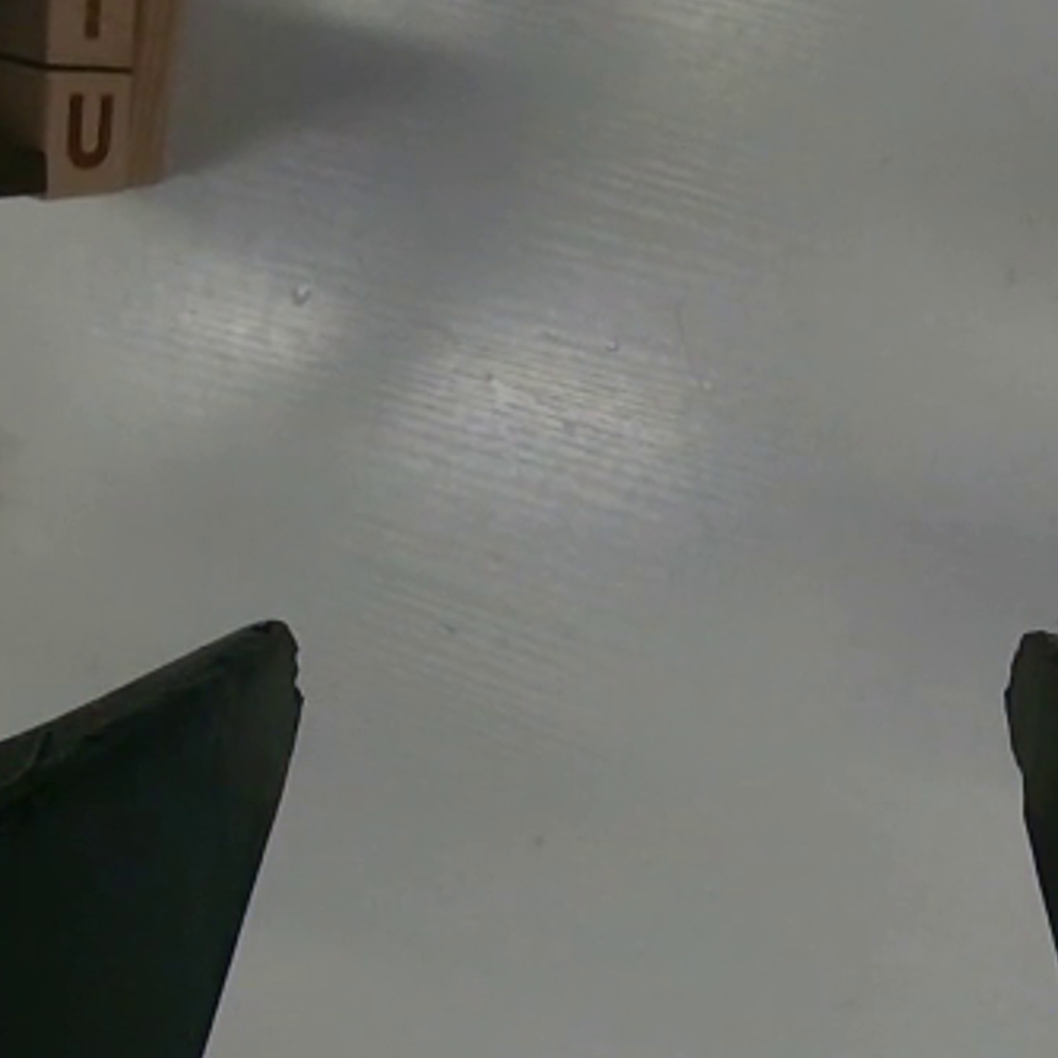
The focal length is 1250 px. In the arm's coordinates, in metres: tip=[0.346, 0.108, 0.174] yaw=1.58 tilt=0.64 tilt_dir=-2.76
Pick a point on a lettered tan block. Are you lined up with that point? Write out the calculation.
Lettered tan block: at (99, 52)
Going straight down, the gripper lands at: (852, 391)
Gap right in the picture ≈ -0.177 m
Gap up in the picture ≈ 0.079 m
Picture right, in the arm's axes = (cos(yaw), sin(yaw)) = (cos(1.58), sin(1.58)) = (-0.009, 1.000)
Picture up, in the arm's axes = (-sin(yaw), cos(yaw)) = (-1.000, -0.009)
Move = gap right * picture right + gap up * picture up = -0.177 * (-0.009, 1.000) + 0.079 * (-1.000, -0.009) = (-0.077, -0.178) m
Goal = tip + move = (0.346, 0.108) + (-0.077, -0.178) = (0.269, -0.070) m
Distance to move = sqrt((-0.077)^2 + (-0.178)^2) = 0.194 m
Lined up (within 0.02 m)? 0.194 >= 0.02, so no
